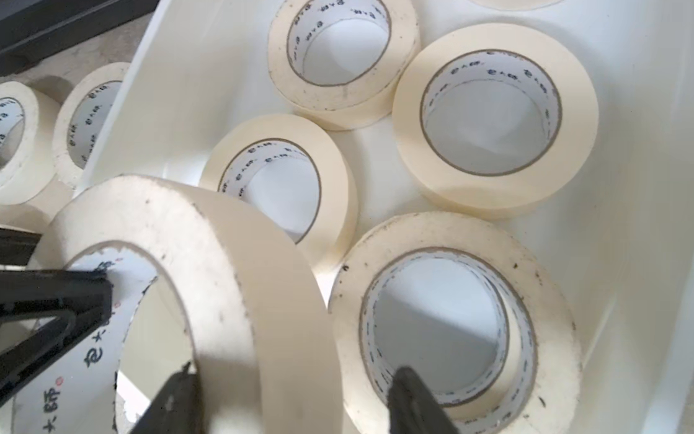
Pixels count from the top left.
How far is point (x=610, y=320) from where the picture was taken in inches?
Point (x=610, y=320) sits about 9.4 inches away.
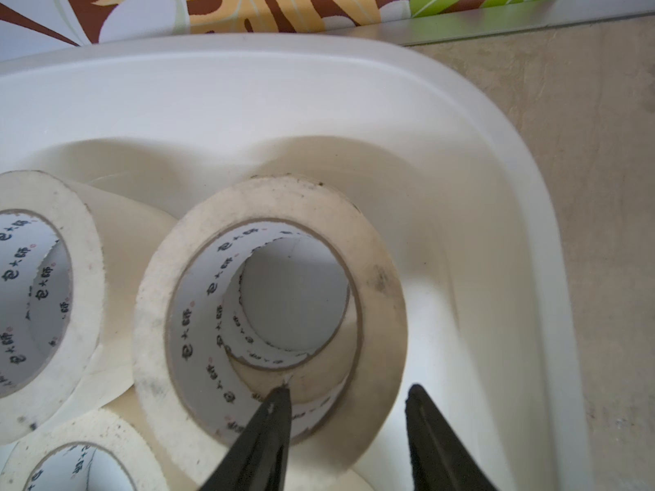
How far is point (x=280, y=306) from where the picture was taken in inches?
Point (x=280, y=306) sits about 7.2 inches away.
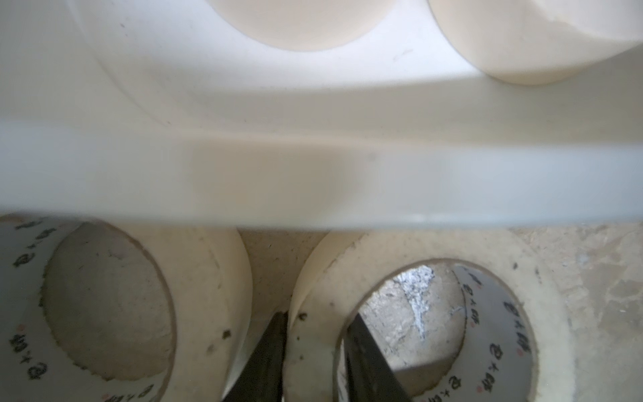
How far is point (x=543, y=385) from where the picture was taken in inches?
Point (x=543, y=385) sits about 3.4 inches away.
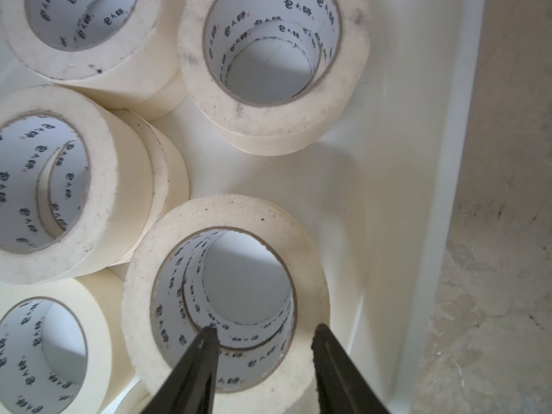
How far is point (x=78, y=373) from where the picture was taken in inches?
Point (x=78, y=373) sits about 7.6 inches away.
